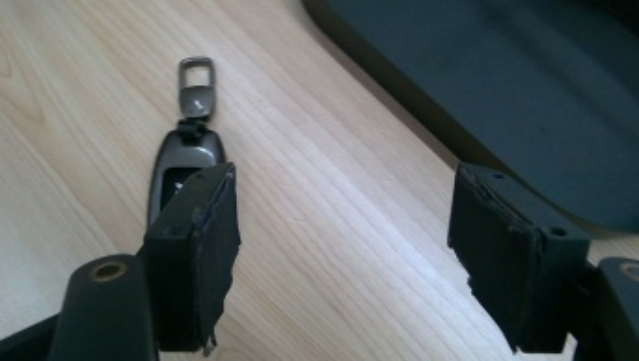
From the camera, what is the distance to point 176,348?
0.235ft

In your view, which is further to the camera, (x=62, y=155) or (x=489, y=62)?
(x=489, y=62)

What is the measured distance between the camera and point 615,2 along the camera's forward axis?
26.0 cm

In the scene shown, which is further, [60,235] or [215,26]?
[215,26]

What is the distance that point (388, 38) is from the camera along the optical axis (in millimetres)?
259

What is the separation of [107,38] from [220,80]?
81 mm

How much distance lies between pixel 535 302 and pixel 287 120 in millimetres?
189

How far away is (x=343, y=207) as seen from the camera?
228 millimetres

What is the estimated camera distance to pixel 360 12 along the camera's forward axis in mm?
263

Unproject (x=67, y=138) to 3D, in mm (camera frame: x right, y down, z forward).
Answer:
(-148, -25, 233)

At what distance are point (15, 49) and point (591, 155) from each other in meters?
0.36

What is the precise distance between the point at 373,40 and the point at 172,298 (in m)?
0.23

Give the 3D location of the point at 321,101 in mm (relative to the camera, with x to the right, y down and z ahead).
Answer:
(1, -48, 245)

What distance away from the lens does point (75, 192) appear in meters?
0.23

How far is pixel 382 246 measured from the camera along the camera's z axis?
0.22 meters

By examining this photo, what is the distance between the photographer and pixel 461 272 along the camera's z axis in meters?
0.22

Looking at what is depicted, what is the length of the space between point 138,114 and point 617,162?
11.23 inches

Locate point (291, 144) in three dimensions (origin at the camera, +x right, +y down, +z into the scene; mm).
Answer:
(-16, -21, 237)

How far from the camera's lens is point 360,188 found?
0.759ft

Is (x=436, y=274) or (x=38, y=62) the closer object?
(x=436, y=274)

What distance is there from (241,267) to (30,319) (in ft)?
0.36
